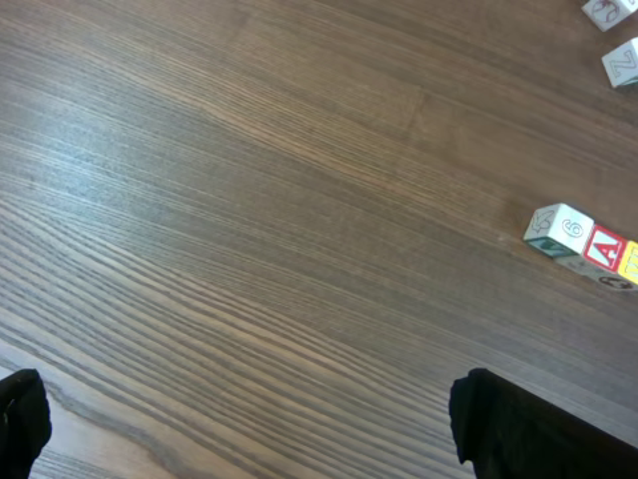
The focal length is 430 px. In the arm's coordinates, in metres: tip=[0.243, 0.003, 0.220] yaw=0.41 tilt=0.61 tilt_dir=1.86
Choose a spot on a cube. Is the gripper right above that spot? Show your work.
Cube: at (557, 233)
Where the gripper would land: (228, 331)
Gap right in the picture: about 0.249 m
Gap up in the picture: about 0.075 m
Picture right, in the arm's axes = (cos(yaw), sin(yaw)) = (cos(0.41), sin(0.41)) = (0.917, 0.399)
Picture up, in the arm's axes = (-sin(yaw), cos(yaw)) = (-0.399, 0.917)
Move = gap right * picture right + gap up * picture up = 0.249 * (0.917, 0.399) + 0.075 * (-0.399, 0.917) = (0.198, 0.168) m
Target = tip + move = (0.243, 0.003) + (0.198, 0.168) = (0.441, 0.171) m
Length of the move = sqrt(0.198^2 + 0.168^2) = 0.260 m
Lined up (within 0.02 m)? 0.260 >= 0.02, so no
